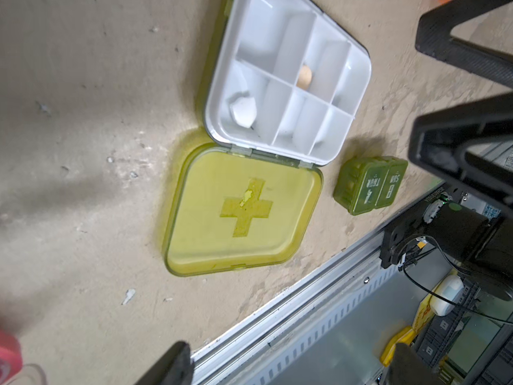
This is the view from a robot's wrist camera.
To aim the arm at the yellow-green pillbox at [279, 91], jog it 0.7 centimetres left and 7.3 centimetres up.
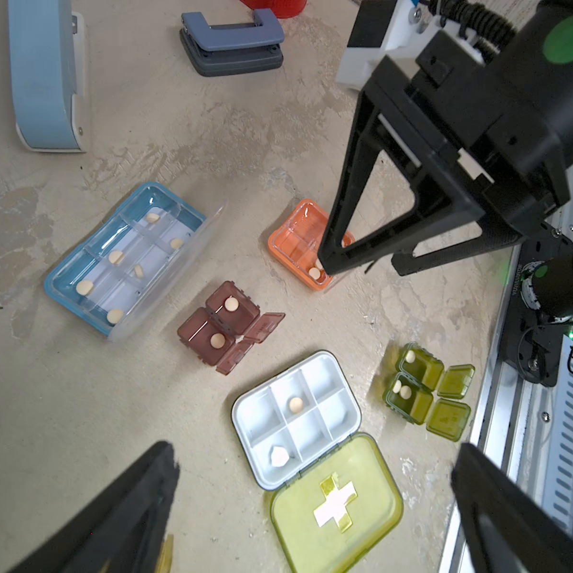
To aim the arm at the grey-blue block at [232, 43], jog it 8.8 centimetres left and 14.2 centimetres up.
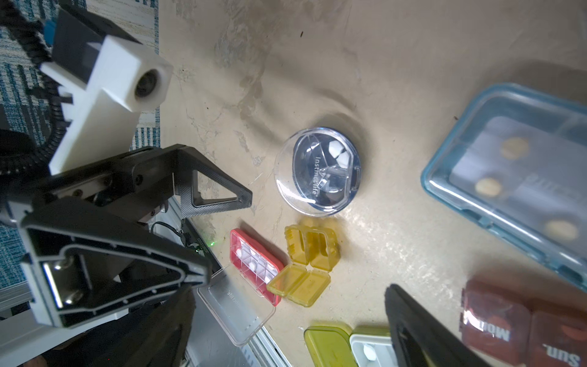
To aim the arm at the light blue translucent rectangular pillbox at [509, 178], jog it 12.8 centimetres right and 3.5 centimetres up.
